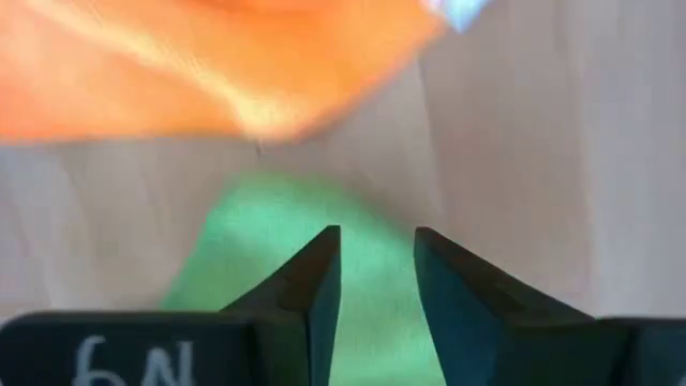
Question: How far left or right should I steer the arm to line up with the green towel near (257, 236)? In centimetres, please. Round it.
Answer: 5 centimetres to the left

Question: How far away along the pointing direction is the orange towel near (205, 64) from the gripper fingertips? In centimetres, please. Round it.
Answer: 5 centimetres

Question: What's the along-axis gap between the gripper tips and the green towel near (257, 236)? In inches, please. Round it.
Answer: 2 inches

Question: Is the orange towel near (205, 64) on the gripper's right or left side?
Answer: Left

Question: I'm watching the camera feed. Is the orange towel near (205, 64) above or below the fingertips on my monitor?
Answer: Above

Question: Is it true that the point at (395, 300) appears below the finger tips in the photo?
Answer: Yes

